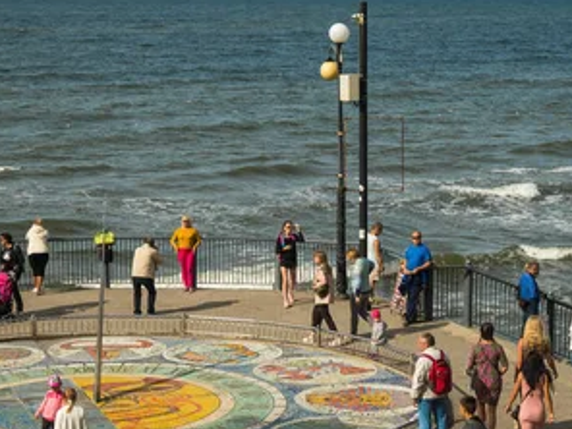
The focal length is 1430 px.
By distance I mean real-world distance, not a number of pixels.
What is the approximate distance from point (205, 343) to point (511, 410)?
231 inches

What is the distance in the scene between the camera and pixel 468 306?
2417cm

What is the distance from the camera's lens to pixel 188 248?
2630 cm

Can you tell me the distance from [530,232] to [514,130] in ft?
85.3

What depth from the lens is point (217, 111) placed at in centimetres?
7527

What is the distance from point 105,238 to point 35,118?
5084 cm

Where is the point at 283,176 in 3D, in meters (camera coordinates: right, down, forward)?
(-0.11, -1.41, 53.56)

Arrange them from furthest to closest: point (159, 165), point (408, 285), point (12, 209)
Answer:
point (159, 165) > point (12, 209) > point (408, 285)

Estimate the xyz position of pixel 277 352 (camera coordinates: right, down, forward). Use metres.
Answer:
(-0.13, 2.14, 22.21)

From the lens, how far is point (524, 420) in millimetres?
16435

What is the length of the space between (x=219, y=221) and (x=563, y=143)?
22.8m

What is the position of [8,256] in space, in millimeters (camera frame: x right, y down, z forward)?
(-4663, 699, 24102)

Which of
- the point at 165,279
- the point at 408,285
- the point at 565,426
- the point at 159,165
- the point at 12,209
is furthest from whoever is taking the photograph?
the point at 159,165

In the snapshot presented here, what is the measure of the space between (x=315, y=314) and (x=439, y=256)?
1653 centimetres

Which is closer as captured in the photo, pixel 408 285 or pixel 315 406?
pixel 315 406

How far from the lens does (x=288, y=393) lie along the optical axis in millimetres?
19910

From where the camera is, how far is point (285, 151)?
195 ft

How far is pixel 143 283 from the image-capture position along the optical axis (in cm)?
2471

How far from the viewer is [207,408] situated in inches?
752

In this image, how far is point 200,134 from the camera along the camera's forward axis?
65467 mm

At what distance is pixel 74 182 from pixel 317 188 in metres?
8.99

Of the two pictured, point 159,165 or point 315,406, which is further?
point 159,165
